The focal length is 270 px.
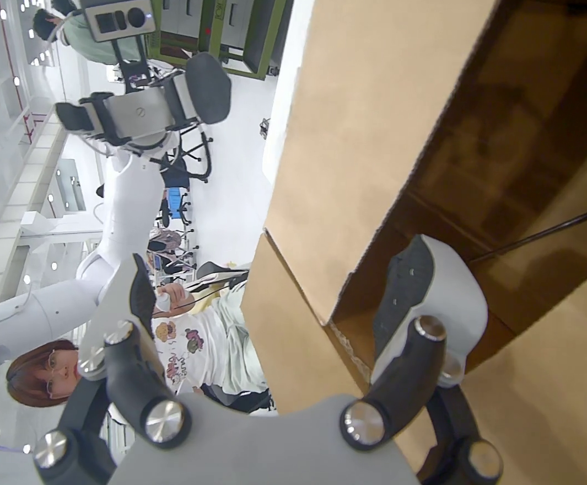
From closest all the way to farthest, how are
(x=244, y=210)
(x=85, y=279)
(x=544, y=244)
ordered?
(x=544, y=244) → (x=85, y=279) → (x=244, y=210)

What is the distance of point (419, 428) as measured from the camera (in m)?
0.130

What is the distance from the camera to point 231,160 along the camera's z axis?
2.556 meters

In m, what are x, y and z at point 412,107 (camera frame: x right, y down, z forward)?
(0.047, -0.054, 0.105)

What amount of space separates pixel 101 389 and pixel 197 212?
4162 mm

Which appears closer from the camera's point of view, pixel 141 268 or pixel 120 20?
pixel 141 268

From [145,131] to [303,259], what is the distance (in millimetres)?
209

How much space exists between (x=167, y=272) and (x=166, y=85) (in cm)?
407.4

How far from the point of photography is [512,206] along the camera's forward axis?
20.4 centimetres

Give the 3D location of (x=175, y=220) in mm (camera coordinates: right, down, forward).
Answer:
(-1945, -353, 4142)

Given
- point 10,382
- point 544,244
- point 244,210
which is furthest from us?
point 244,210

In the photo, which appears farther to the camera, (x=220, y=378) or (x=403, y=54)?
(x=220, y=378)

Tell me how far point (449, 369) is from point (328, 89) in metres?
0.142

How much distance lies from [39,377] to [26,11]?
21.224 feet

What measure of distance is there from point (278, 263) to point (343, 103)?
13.8 cm

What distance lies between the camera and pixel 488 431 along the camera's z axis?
100 millimetres

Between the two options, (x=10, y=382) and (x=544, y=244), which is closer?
(x=544, y=244)

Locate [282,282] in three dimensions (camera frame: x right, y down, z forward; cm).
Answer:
(-1.1, 3.4, 22.7)

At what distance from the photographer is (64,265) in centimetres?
468.2

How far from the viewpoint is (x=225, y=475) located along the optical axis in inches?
1.92

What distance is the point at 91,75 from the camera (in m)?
4.328

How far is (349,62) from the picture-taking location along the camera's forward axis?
0.128 meters

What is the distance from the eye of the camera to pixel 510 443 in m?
0.093
